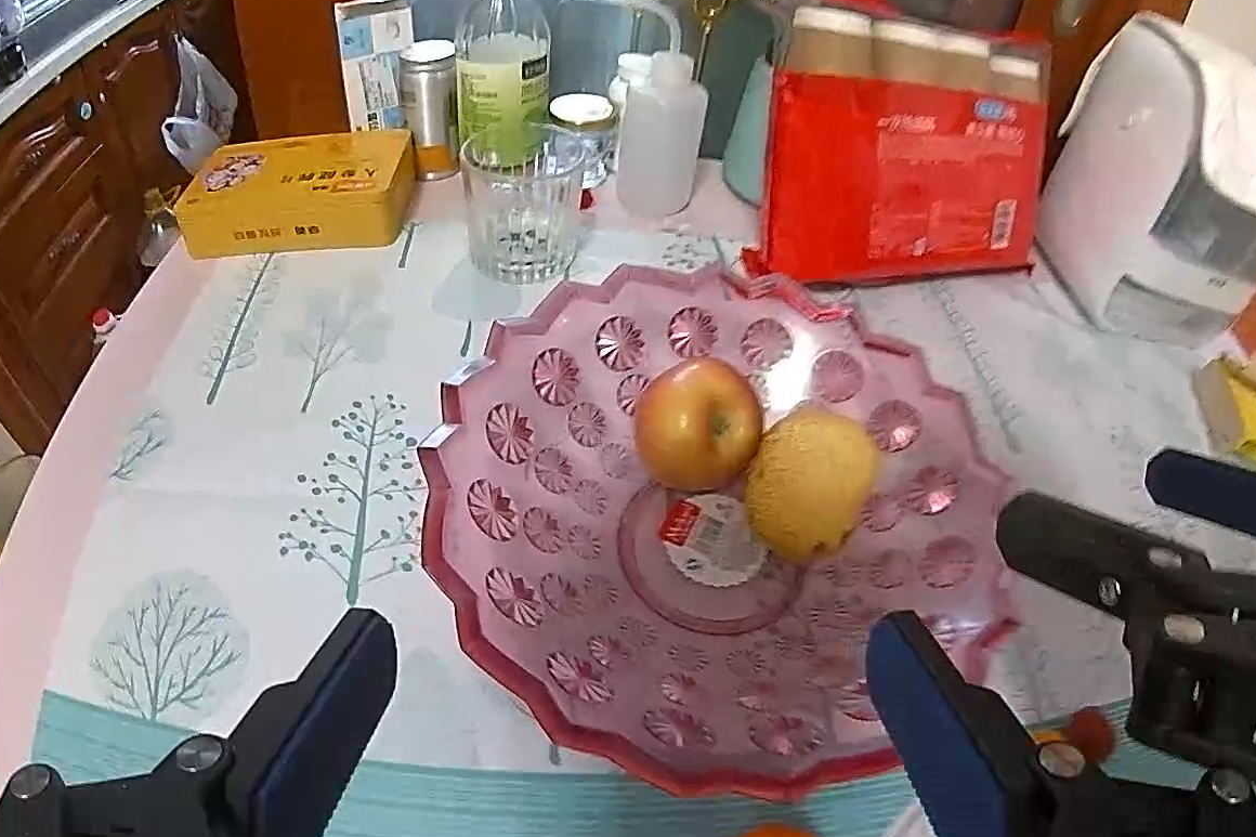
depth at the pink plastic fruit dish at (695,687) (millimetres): 268
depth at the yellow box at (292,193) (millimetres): 420
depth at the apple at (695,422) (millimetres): 309
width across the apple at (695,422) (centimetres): 6
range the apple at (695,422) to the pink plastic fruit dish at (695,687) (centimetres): 12
